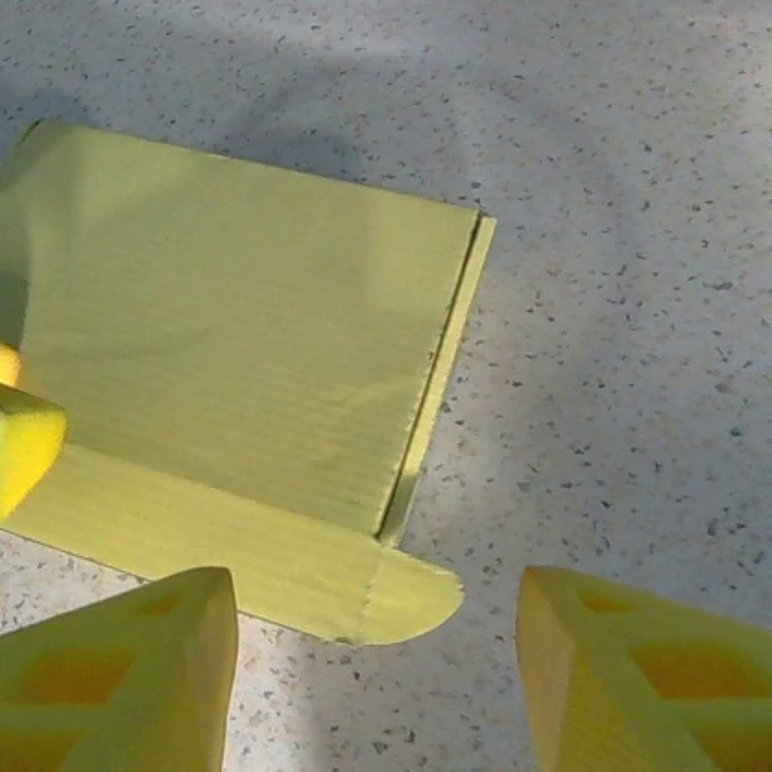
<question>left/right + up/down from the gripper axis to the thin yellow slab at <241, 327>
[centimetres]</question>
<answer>The in-plane displacement from the gripper axis to the thin yellow slab at <241, 327> amounts to 4.3 centimetres left and 3.2 centimetres down.</answer>
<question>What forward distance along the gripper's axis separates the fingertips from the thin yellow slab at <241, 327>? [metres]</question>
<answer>0.150 metres more.</answer>
